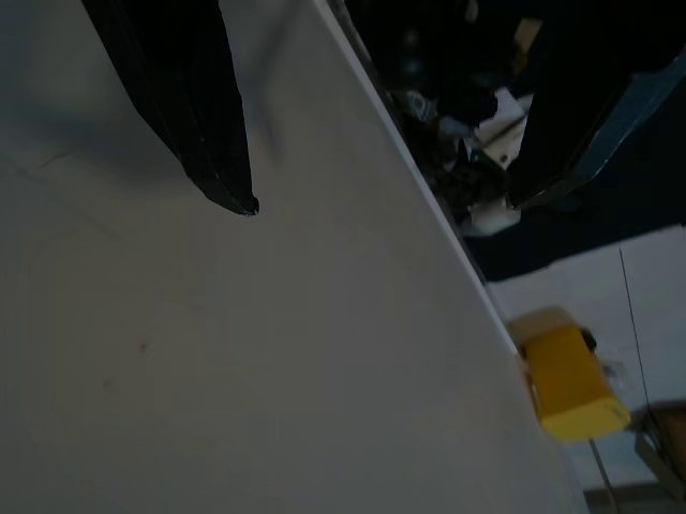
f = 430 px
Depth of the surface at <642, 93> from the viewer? 6.6cm
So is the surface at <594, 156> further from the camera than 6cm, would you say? yes
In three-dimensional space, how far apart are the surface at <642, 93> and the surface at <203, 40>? 7.2cm
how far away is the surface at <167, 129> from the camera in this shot 7.4cm
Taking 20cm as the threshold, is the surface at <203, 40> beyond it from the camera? no
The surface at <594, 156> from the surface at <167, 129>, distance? 7.9cm
